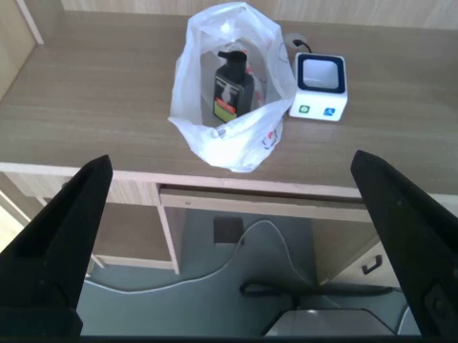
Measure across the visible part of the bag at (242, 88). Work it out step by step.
True size ≈ 19.4 cm
Edges: (175, 69), (292, 102)
Size in pixels = √((292 − 175)² + (102 − 69)²) = 122 px
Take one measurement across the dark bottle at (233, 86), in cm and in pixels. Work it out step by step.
True size ≈ 6.2 cm
Edges: (215, 86), (253, 86)
Size in pixels = 253 − 215 = 38 px
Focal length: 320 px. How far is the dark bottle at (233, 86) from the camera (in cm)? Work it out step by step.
Distance from the camera = focal length × true size ÷ size in pixels = 320 × 6.2 ÷ 38 = 52.2 cm
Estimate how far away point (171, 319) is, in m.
1.025
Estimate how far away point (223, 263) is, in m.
1.117
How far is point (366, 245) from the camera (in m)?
0.762
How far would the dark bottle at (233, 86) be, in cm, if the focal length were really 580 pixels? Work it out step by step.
Distance from the camera = focal length × true size ÷ size in pixels = 580 × 6.2 ÷ 38 = 94.6 cm
